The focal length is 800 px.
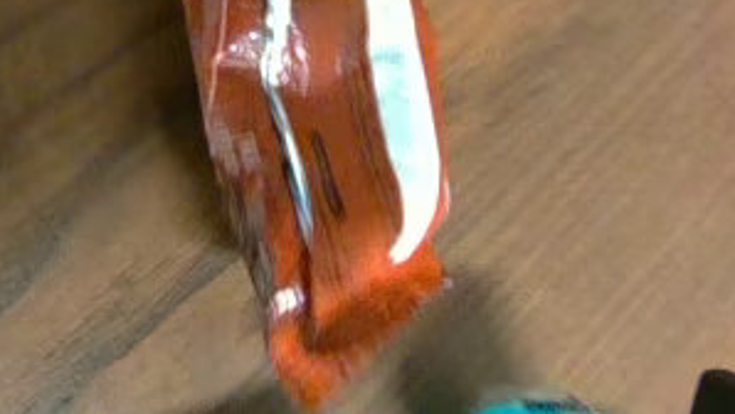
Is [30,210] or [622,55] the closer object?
[30,210]

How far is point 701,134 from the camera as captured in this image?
22.0 cm

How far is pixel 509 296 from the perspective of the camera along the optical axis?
183 mm

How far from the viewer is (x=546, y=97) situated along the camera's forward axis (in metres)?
0.19

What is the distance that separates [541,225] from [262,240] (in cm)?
8.4

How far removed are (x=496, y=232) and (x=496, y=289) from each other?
0.041 feet

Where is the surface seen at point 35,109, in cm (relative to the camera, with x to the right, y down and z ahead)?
(-5.4, -1.6, 12.4)

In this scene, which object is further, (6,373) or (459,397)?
(459,397)

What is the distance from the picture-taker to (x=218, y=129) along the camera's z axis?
0.12 metres

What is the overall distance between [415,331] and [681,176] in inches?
3.58

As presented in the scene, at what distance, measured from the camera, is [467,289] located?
17.6 cm

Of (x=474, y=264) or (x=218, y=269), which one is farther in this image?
(x=474, y=264)

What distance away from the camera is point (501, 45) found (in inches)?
7.12

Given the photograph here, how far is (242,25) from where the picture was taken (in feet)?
0.39

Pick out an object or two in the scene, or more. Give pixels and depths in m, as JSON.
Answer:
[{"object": "long orange foil packet", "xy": [309, 50], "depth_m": 0.121}]

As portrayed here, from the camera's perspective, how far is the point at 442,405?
0.568 feet

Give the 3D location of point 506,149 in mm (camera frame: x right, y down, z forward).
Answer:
(30, -13, 182)

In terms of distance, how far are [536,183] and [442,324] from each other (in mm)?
40
